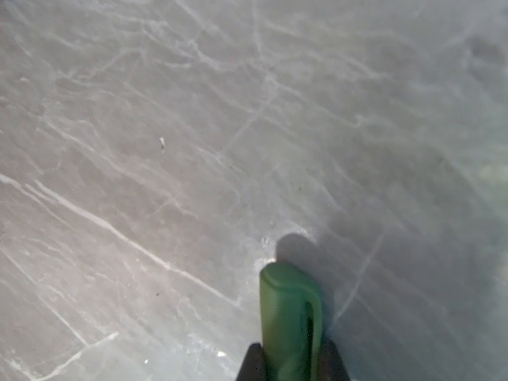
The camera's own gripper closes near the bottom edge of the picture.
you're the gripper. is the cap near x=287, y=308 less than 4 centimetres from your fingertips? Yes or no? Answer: yes
